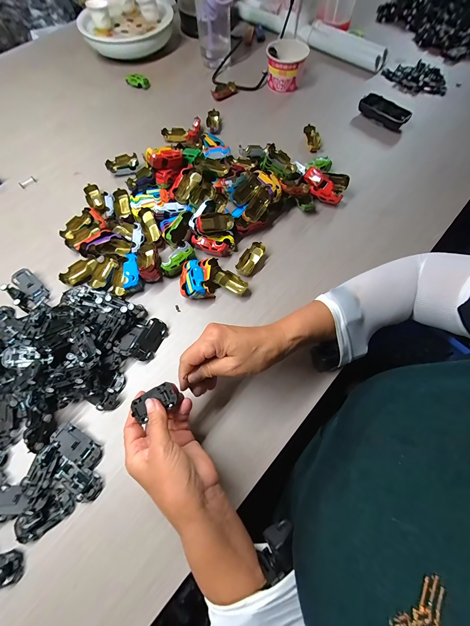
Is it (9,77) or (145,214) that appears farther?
(9,77)

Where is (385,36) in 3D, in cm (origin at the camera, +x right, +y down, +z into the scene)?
(30.6, -56.3, 51.9)

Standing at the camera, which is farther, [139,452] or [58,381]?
[58,381]

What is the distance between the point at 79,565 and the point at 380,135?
0.829 m

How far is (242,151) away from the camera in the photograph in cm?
49.6

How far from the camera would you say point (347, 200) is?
484mm

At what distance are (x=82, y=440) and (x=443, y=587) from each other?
14.33 inches

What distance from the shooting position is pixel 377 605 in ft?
0.502

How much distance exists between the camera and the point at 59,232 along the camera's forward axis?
0.463 meters

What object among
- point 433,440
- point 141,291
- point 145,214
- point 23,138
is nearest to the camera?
point 433,440

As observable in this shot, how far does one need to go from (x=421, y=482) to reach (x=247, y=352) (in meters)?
0.169

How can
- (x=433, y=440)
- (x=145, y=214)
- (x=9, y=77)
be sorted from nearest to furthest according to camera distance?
(x=433, y=440) < (x=145, y=214) < (x=9, y=77)

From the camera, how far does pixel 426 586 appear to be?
0.142 meters

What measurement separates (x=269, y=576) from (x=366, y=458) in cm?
15.2

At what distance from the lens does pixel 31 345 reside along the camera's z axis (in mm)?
350

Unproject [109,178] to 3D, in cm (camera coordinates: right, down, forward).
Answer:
(-26.1, -27.9, 53.0)

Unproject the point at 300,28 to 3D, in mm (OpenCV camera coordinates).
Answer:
(171, -742, 664)

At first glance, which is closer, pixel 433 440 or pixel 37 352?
pixel 433 440

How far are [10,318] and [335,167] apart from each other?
749 mm

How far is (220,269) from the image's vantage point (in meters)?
0.427

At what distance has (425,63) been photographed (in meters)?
0.500

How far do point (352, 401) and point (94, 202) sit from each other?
0.569 meters

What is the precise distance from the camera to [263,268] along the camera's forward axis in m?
0.438
